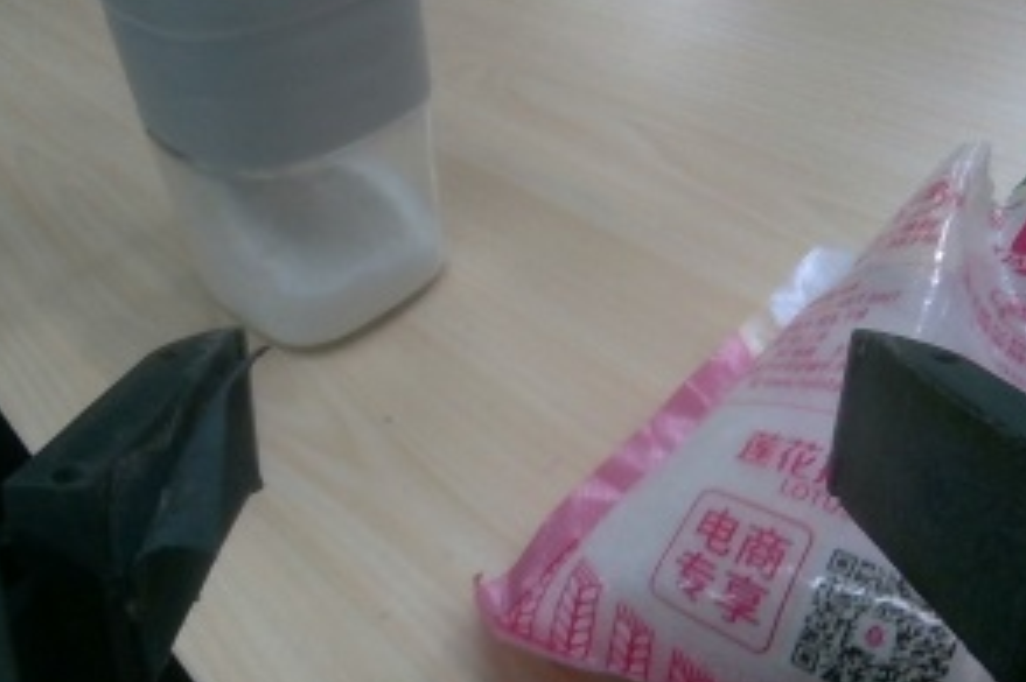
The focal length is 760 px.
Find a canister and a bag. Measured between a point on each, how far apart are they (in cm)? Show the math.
Canister: pixel (264, 106), depth ≈ 17.9 cm
Bag: pixel (716, 508), depth ≈ 14.8 cm
Difference across the image ≈ 13.0 cm
Depth difference = 17.9 − 14.8 = 3.1 cm
Total distance = √(difference across the image² + depth difference²) = √(13.0² + 3.1²) = 13.4 cm
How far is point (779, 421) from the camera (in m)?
0.154
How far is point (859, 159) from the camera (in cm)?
30.5
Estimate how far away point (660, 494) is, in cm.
15.8
